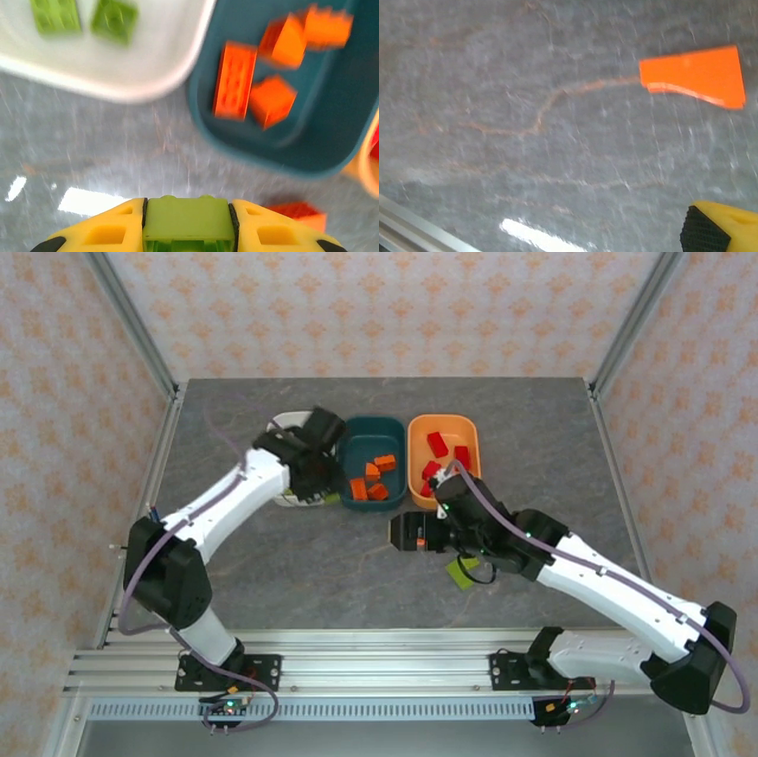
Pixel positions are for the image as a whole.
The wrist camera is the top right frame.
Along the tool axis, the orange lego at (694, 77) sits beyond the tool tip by 5.9 inches.
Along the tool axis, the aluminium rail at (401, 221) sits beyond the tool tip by 8.4 inches.
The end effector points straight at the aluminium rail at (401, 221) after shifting 5.4 inches left and 9.1 inches down.
